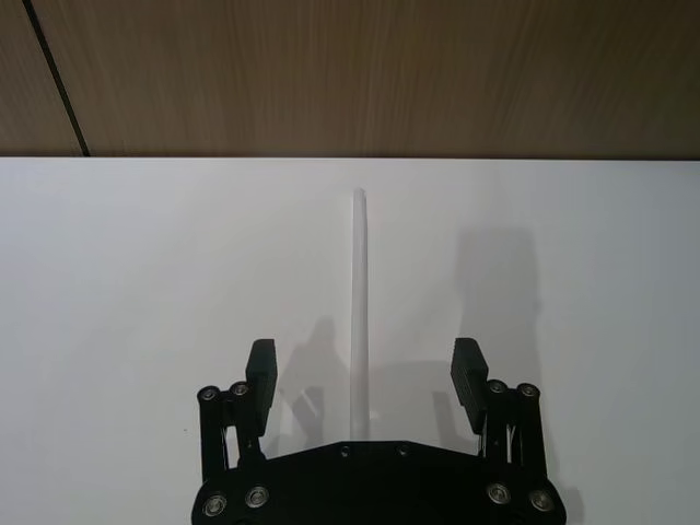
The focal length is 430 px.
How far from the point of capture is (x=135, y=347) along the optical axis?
0.228m

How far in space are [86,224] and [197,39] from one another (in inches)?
5.68

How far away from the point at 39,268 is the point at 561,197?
0.336 metres

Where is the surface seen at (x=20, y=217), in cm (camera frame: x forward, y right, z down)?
(28.3, -21.8, -3.1)

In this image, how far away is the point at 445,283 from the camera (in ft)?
0.790

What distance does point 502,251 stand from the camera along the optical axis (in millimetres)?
250

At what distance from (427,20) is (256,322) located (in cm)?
23.5

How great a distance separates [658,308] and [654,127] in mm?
240

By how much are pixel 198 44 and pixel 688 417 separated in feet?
1.142

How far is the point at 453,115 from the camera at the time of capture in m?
0.353

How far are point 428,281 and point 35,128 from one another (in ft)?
1.016

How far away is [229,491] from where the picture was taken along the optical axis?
110 mm

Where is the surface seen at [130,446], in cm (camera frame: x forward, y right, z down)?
(19.6, -10.0, 8.4)

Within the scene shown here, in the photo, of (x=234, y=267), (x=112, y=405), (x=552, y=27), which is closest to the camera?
(x=112, y=405)

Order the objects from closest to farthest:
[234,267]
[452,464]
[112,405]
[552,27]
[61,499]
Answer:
1. [452,464]
2. [61,499]
3. [112,405]
4. [234,267]
5. [552,27]

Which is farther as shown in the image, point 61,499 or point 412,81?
point 412,81

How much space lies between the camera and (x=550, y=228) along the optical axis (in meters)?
0.267

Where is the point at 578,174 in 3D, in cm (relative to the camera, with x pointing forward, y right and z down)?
(31.1, 16.7, -6.5)

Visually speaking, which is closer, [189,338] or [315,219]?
[189,338]

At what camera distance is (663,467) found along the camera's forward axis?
0.569ft

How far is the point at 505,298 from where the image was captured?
226 millimetres

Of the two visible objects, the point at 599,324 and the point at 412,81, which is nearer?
the point at 599,324

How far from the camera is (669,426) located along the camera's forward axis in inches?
7.30
